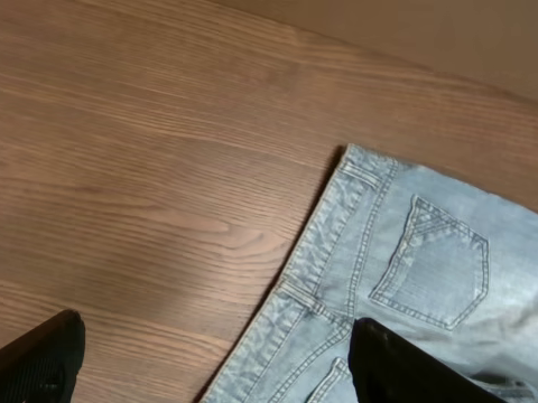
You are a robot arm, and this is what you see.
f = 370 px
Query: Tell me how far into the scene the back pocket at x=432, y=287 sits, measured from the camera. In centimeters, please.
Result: roughly 41.9 cm
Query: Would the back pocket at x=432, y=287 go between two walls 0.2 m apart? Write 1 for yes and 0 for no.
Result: 1
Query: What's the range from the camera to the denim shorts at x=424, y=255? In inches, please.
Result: roughly 16.7 in
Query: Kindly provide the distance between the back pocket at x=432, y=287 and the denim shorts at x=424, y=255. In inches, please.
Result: roughly 1.5 in
